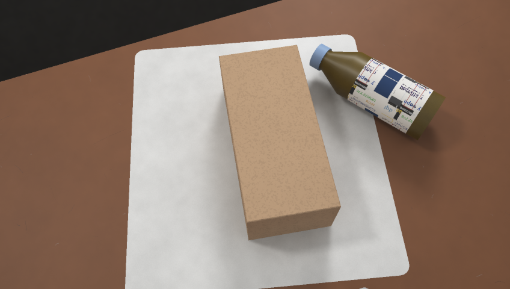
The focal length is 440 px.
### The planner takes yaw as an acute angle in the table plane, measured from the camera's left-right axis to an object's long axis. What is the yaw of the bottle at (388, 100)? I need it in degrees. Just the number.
36

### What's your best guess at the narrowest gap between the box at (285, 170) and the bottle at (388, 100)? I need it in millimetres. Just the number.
18

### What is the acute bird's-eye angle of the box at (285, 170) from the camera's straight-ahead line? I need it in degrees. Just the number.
8

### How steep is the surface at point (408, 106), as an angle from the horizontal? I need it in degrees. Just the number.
37

